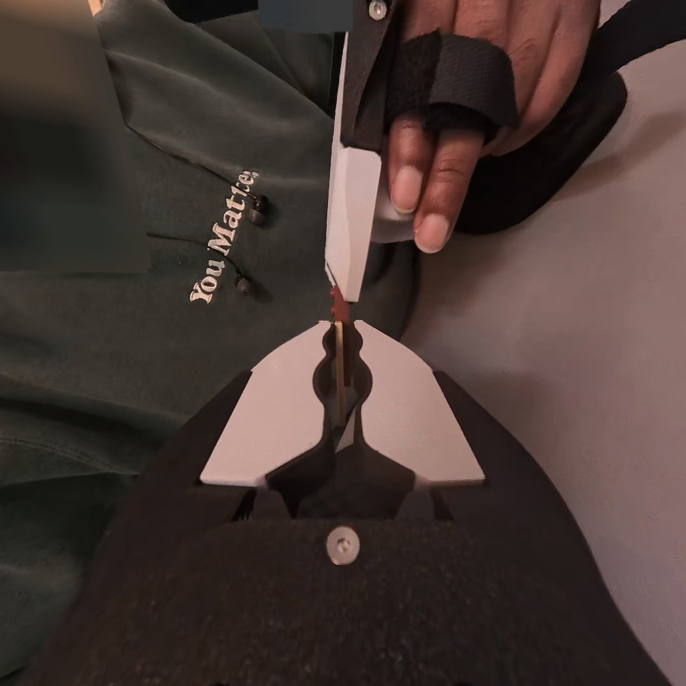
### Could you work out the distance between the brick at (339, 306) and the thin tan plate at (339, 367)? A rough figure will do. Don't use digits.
three centimetres

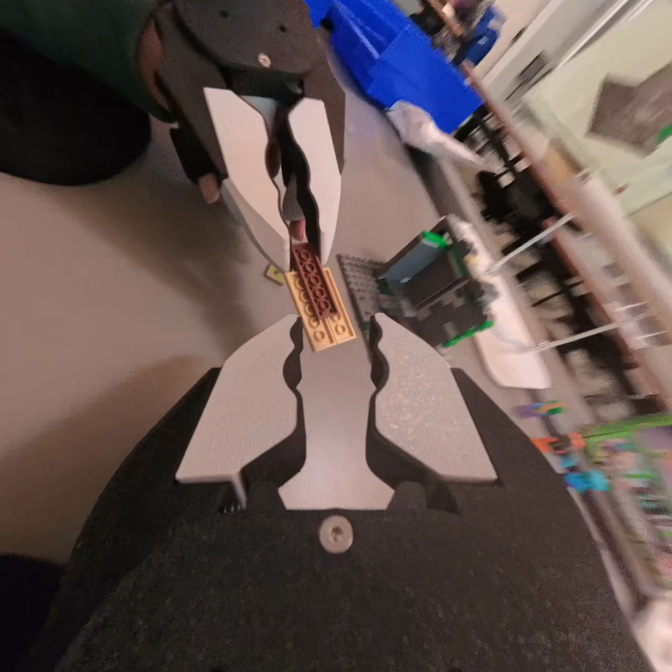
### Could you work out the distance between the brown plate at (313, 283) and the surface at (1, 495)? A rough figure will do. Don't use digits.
sixteen centimetres

